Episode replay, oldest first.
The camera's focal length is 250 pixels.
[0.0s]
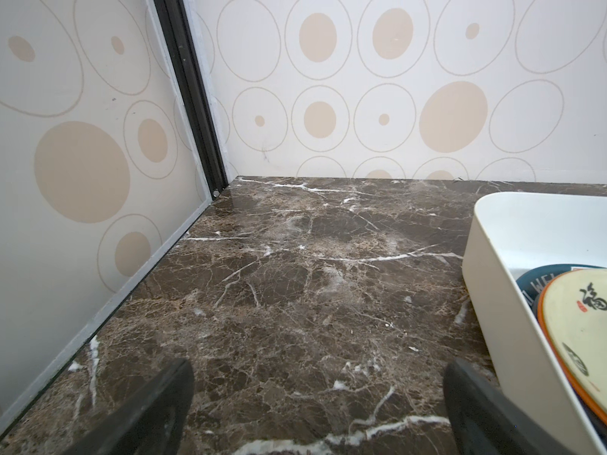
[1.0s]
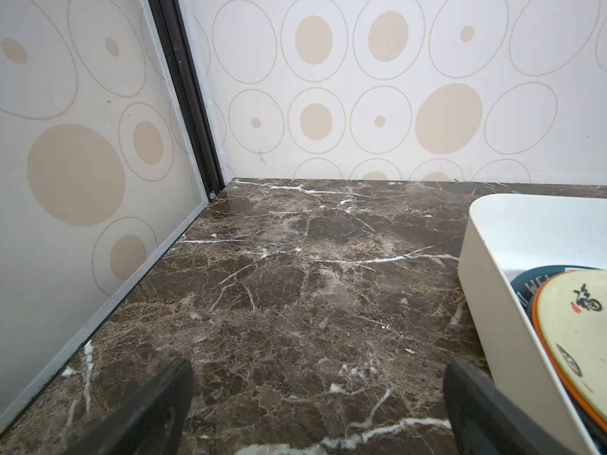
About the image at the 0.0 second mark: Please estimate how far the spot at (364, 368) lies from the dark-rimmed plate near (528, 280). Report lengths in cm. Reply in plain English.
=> The straight-line distance between the spot at (364, 368) and the dark-rimmed plate near (528, 280) is 15.7 cm.
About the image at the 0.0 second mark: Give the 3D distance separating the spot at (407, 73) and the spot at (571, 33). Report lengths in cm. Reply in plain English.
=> Measured point to point, the spot at (407, 73) and the spot at (571, 33) are 21.9 cm apart.
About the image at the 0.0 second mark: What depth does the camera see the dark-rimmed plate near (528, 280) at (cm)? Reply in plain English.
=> The depth of the dark-rimmed plate near (528, 280) is 20.7 cm.
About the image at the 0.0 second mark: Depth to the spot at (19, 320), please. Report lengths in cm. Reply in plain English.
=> Judging by eye, the spot at (19, 320) is 25.1 cm from the camera.
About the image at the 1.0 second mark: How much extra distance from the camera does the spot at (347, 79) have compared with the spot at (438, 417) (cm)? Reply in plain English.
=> The depth gap between the spot at (438, 417) and the farther spot at (347, 79) is 24.0 cm.
